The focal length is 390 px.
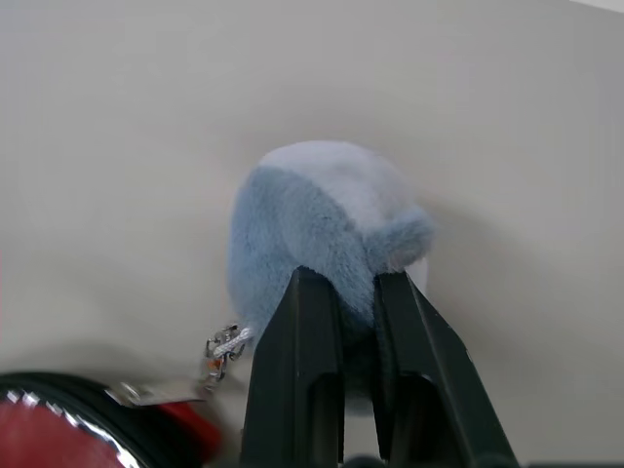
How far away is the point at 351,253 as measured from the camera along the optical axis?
0.077 meters

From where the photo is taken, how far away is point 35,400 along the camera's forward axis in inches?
5.80

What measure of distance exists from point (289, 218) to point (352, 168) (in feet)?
0.076

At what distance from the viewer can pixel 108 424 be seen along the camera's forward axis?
139mm

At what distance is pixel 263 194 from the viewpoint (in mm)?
105

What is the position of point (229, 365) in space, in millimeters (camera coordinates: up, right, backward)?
(-53, -31, -155)

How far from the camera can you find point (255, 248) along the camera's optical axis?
0.103 meters

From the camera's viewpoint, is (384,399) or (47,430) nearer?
(384,399)

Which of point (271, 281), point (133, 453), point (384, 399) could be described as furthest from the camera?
point (133, 453)

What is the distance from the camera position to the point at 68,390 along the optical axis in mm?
147

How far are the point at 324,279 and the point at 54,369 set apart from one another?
0.149m

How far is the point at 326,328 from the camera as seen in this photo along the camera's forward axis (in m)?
0.066

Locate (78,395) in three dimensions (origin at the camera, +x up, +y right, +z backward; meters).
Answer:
(-0.062, -0.088, -0.145)

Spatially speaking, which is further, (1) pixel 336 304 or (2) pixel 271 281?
(2) pixel 271 281

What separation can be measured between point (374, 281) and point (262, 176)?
0.157 feet

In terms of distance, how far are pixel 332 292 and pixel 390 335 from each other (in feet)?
0.044

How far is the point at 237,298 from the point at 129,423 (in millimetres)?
75

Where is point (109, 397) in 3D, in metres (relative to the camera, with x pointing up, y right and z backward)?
(-0.063, -0.076, -0.147)

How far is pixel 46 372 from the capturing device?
156 mm

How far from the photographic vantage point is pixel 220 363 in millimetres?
155

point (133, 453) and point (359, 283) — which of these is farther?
point (133, 453)

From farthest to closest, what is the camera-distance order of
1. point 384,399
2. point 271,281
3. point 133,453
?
point 133,453, point 271,281, point 384,399
